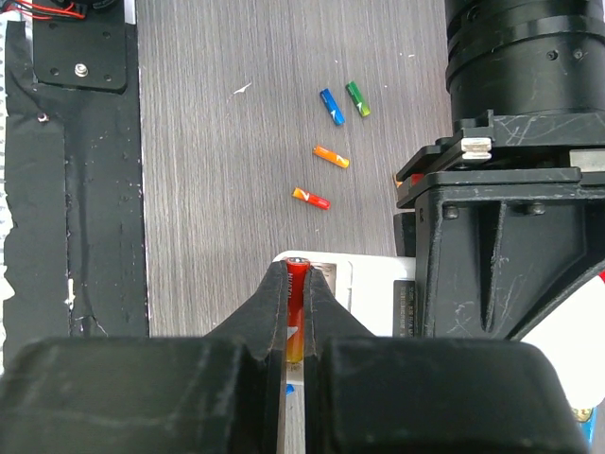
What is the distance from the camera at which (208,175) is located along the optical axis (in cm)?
36.3

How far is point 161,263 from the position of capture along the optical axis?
1.111ft

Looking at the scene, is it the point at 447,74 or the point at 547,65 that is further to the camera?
the point at 447,74

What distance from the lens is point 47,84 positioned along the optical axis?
31.0cm

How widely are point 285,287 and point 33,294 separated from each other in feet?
0.930

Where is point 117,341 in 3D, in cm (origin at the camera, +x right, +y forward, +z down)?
(-1.7, 3.4, 1.1)

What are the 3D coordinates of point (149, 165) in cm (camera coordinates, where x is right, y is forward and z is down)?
(-14.3, 34.2, -5.7)

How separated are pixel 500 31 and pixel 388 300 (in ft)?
0.355

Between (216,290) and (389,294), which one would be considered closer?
(389,294)

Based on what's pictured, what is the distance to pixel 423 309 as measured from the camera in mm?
133

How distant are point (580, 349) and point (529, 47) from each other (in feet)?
0.369

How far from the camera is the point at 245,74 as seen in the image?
1.270ft

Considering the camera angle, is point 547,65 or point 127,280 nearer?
point 547,65

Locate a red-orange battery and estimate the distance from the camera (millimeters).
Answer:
(300,302), 101 millimeters

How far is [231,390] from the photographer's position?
3.6 cm

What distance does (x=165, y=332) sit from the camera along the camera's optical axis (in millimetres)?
335

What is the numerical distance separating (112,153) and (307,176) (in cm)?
19.2

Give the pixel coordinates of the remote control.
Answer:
[370, 285]

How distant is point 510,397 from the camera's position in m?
0.031
